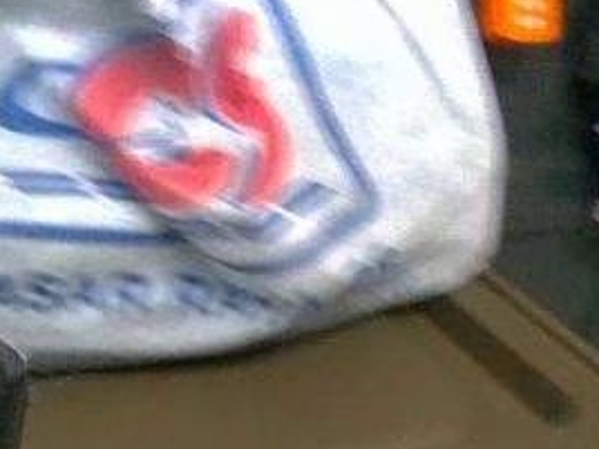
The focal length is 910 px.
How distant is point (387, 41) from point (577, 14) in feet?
1.876

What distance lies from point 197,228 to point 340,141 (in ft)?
0.209

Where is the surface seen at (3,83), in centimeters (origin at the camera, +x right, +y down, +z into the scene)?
(-9.4, -4.4, 29.0)

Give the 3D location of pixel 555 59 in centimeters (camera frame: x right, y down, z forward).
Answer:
(23.7, -15.1, 89.1)

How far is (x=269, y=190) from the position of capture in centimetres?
31.0

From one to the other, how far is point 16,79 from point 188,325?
0.105 meters

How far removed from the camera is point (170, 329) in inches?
13.00

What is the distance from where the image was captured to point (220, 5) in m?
0.293

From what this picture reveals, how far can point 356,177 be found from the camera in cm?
33.8

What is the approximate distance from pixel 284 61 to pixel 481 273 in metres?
0.158

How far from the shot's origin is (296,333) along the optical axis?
365 mm

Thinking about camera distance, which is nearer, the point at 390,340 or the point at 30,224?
the point at 30,224

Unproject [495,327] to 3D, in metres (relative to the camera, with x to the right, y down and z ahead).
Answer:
(0.082, 0.044, 0.387)

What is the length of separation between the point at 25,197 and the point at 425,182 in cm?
15.4

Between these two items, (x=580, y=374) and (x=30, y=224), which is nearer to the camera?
(x=30, y=224)

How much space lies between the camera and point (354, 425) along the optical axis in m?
0.333

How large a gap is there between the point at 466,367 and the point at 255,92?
150mm

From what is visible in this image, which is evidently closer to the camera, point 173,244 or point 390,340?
point 173,244

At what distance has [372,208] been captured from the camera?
0.343 metres

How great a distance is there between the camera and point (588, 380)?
35.5 centimetres

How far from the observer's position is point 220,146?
303 mm
